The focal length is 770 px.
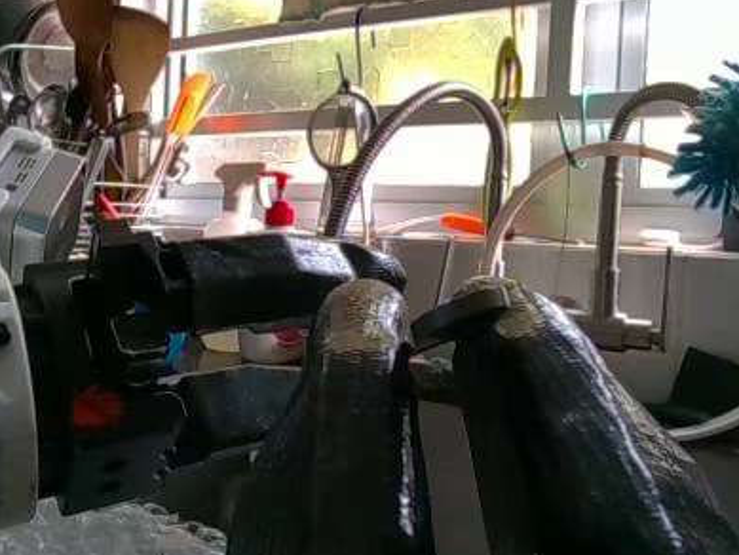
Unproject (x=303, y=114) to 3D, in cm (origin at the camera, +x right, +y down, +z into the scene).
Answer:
(-7.5, -18.3, 83.5)

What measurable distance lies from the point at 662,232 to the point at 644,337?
0.114 metres

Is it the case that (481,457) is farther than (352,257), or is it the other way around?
(352,257)

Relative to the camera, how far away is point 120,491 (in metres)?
0.194

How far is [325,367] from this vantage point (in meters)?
0.078

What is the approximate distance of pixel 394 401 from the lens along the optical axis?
0.073m

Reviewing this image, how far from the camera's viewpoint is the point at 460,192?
0.786 meters

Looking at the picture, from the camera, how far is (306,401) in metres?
0.073

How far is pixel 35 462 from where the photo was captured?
173mm

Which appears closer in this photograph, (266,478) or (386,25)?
(266,478)

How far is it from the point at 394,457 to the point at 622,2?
2.375 ft

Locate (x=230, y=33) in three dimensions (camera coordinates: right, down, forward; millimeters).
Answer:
(-166, -292, 882)

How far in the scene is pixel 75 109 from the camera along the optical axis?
79.1cm

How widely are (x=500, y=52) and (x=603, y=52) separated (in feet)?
0.319

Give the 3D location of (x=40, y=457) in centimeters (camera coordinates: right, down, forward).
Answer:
(-7.8, 4.2, 17.6)

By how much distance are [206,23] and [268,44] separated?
0.111 meters

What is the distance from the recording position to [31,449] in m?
0.172

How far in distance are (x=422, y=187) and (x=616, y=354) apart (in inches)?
11.07

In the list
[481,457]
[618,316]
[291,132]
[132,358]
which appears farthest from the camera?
[291,132]

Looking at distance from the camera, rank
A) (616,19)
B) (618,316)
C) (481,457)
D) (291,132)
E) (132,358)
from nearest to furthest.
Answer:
1. (481,457)
2. (132,358)
3. (618,316)
4. (616,19)
5. (291,132)

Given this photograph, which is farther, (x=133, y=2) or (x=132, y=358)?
(x=133, y=2)

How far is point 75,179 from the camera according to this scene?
23.5cm

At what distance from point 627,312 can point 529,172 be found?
0.160 m
